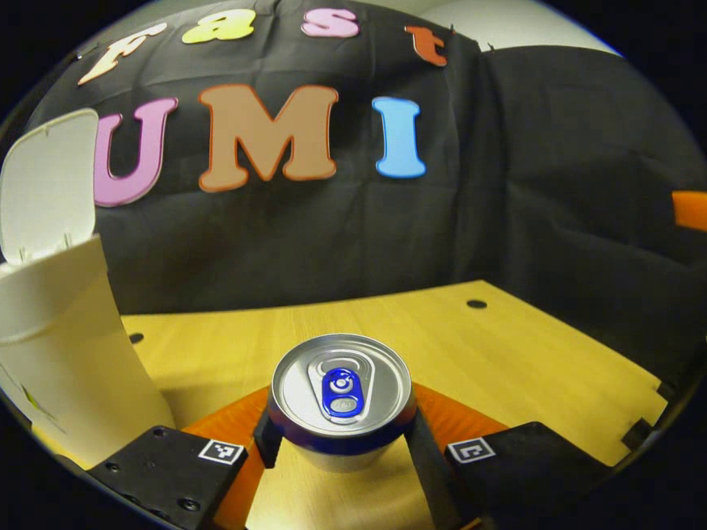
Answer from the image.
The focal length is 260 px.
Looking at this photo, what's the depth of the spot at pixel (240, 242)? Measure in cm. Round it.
58
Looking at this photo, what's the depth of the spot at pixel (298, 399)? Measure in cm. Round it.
9
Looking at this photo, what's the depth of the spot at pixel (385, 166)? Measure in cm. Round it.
63
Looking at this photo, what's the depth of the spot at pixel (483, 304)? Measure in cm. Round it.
64
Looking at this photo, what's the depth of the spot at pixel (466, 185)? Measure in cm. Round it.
65
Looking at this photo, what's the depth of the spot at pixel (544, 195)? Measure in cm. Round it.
59
